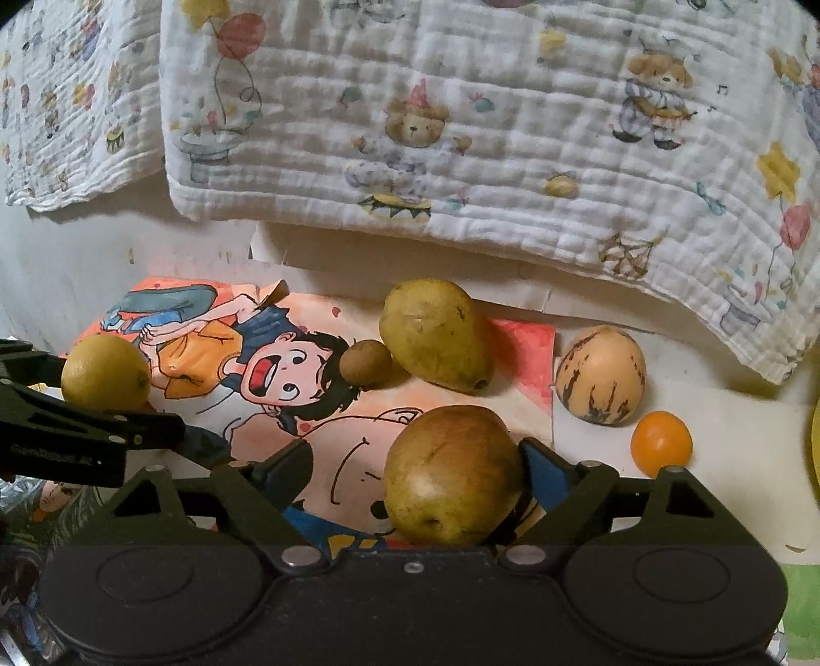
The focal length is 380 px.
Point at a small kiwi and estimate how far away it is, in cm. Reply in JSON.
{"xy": [365, 363], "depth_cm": 21.2}
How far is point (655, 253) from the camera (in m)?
0.17
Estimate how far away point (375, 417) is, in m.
0.20
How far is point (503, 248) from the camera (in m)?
0.19
